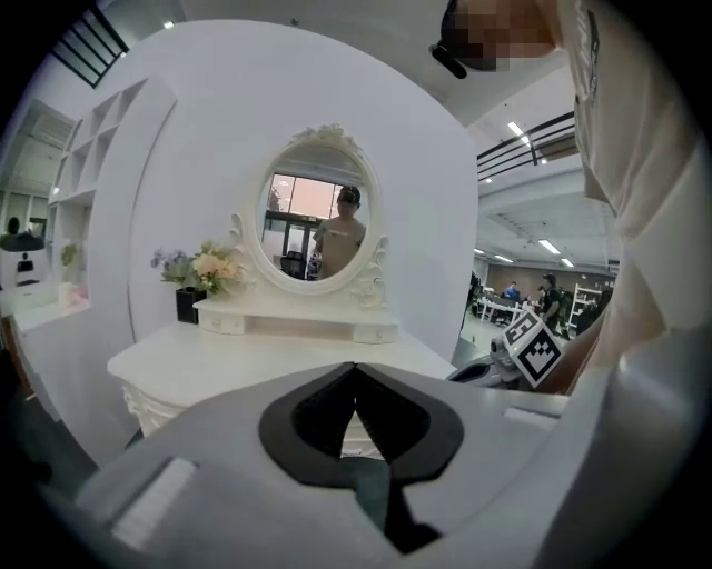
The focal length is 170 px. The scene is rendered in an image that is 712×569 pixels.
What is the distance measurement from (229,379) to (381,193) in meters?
0.805

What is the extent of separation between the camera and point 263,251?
1.949 ft

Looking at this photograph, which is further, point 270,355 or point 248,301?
point 248,301

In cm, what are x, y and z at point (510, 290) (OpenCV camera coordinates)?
(464.1, 33.4, 398.7)

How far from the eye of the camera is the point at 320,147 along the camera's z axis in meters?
0.601

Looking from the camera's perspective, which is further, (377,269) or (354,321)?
(377,269)

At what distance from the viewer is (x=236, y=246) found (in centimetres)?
54.7

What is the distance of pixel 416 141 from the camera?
0.705 metres

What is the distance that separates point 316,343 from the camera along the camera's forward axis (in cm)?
54.0

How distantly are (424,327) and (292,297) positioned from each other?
2.204ft

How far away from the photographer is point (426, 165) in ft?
2.409

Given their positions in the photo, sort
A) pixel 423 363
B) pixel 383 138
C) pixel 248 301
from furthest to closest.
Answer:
pixel 383 138, pixel 248 301, pixel 423 363

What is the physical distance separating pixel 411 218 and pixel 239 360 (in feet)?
2.777

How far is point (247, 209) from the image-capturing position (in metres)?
0.550

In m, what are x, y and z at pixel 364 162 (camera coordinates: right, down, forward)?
(0.038, -0.495, 0.627)

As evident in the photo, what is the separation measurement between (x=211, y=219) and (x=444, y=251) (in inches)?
42.65

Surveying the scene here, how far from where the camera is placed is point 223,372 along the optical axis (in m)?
0.306

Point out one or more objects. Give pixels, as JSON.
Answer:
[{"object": "oval mirror", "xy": [322, 217]}]
